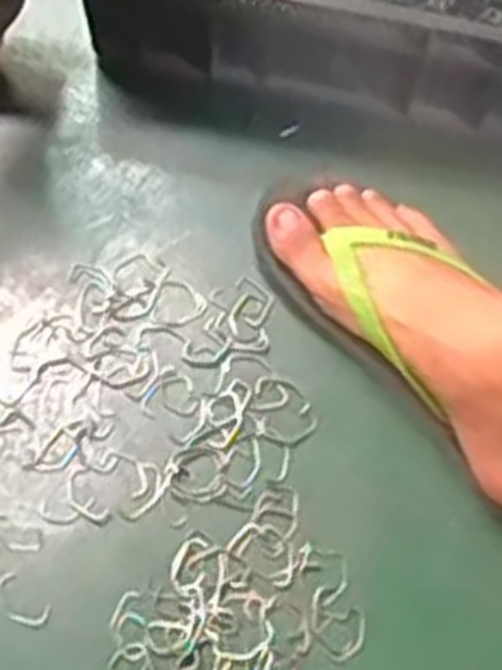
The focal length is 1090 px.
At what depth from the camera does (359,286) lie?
65.9 cm

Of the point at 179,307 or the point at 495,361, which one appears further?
the point at 179,307

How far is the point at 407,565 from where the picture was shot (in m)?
0.65

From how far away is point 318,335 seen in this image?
71.1cm

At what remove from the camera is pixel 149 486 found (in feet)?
2.20

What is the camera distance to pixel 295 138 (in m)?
0.79

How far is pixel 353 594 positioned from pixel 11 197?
34.7 centimetres

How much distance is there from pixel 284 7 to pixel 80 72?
17.8 centimetres

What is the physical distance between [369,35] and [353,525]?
31.3cm

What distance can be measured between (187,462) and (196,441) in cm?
1.4

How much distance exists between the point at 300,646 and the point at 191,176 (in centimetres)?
31.7

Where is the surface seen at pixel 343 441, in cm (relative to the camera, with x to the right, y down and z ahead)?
(5.8, 6.4, 68.5)

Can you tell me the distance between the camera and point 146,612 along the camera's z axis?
641mm

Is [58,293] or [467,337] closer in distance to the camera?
[467,337]

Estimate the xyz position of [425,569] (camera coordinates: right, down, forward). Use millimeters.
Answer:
(101, 133, 652)

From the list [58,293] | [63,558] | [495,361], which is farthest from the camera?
[58,293]

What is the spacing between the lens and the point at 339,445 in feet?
2.25

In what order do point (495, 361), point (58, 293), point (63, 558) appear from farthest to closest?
point (58, 293) > point (63, 558) > point (495, 361)

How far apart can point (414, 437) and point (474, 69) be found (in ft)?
0.81

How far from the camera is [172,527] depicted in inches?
26.04

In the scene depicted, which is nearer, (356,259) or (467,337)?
(467,337)

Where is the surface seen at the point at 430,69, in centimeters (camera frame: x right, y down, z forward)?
(12.3, -18.1, 72.4)

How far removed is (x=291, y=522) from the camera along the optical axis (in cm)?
66.3
